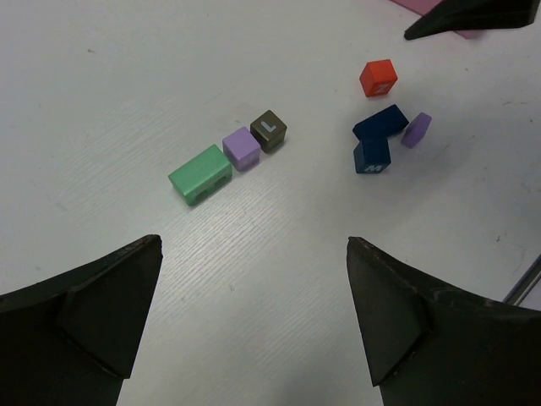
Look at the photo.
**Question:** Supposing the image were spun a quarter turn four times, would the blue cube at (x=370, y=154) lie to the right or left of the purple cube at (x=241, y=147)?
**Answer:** right

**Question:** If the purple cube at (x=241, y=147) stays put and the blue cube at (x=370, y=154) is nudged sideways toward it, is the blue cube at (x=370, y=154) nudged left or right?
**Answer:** left

